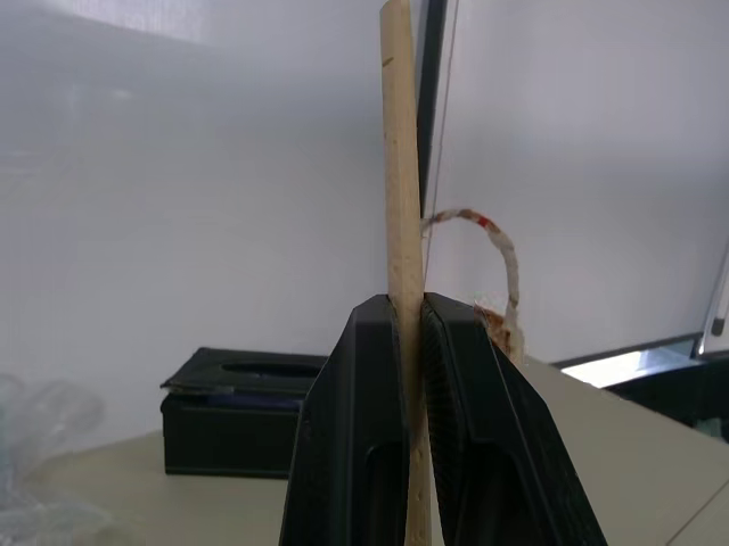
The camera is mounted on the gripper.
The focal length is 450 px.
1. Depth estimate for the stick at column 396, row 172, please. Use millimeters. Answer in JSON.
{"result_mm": 95}
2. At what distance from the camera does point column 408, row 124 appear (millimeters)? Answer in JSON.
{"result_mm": 96}
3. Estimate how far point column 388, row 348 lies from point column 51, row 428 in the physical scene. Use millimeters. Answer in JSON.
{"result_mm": 477}
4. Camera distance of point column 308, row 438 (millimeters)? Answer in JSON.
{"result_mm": 61}
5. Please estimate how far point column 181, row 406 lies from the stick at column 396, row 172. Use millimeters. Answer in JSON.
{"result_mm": 404}
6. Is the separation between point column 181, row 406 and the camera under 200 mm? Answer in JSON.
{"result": false}
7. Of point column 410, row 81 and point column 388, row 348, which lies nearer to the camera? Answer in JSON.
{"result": "point column 388, row 348"}
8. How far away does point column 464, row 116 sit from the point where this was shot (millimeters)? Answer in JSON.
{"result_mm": 702}
